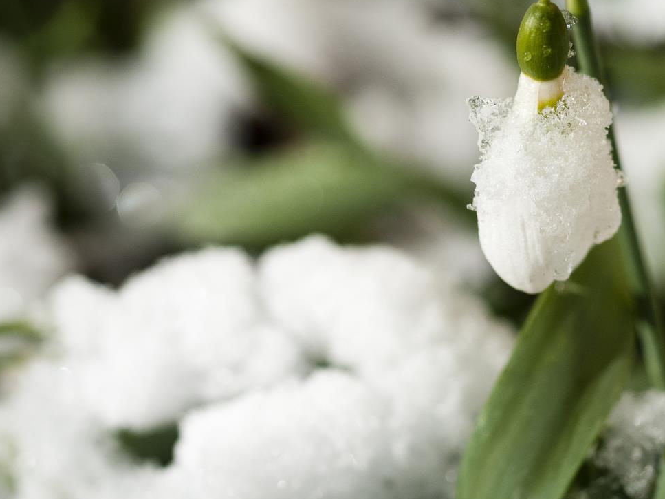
> How far is the snowdrop flower at pixel 544,162 located from the curved flower stem at pixel 627,233 (meters)?
about 0.018 m
> Need the closer of the spot at pixel 396,278 and the snowdrop flower at pixel 544,162 to the camera.
the snowdrop flower at pixel 544,162
> What is the depth value of the curved flower stem at pixel 627,233 (meters)?
about 0.114 m
> Distance of the spot at pixel 340,319 from the lens (meters)?
about 0.130 m
> If I drew a straight line from the spot at pixel 217,308 to the spot at pixel 396,278, how long would it be (meters)?
about 0.020 m
> For the log: distance between the spot at pixel 384,275 and the spot at pixel 340,319 (meters)?
about 0.007 m
> What distance is the spot at pixel 384,275 from the camera at (meters)?
about 0.134 m
> How much distance separates the camera from the spot at pixel 217,308 (meters)?
about 0.132 m
